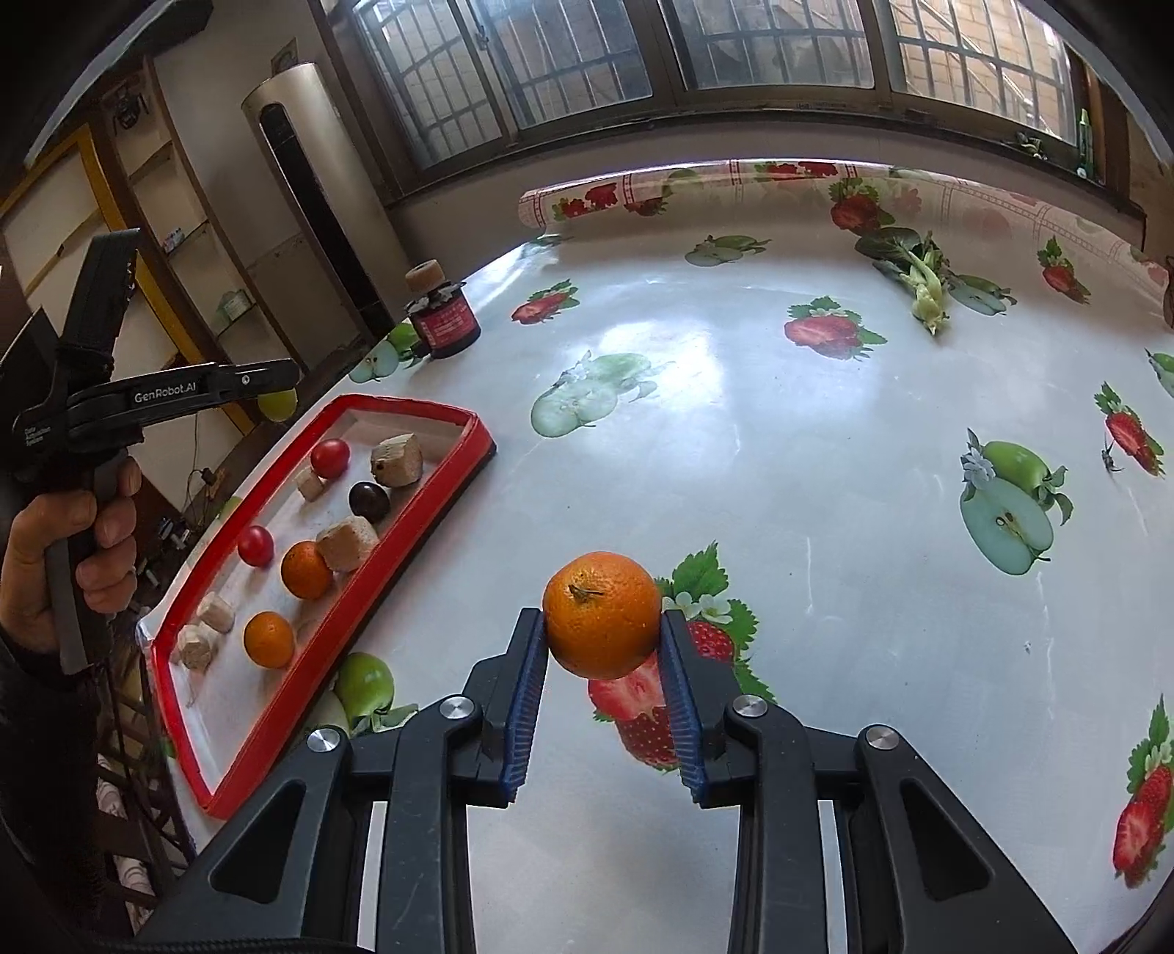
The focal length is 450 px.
Query: Camera-to-small beige cube at column 397, row 461 range, in centimeters? No need to be exact. Answer in a sentence.
Result: The distance between the camera and the small beige cube at column 397, row 461 comes out to 26 cm.
Query: How much is the distance from the small beige cube at column 397, row 461 to the red-rimmed white tray at column 242, row 710, in centimeters? No need to be exact. Answer in a sentence.
Result: In the real scene, the small beige cube at column 397, row 461 and the red-rimmed white tray at column 242, row 710 are separated by 20 cm, point to point.
Query: depth check: the red-rimmed white tray vs the orange at column 601, row 604, which is farther
Answer in a sentence.
Result: Comparing how far the red-rimmed white tray and the orange at column 601, row 604 are from the camera, the farther is the red-rimmed white tray.
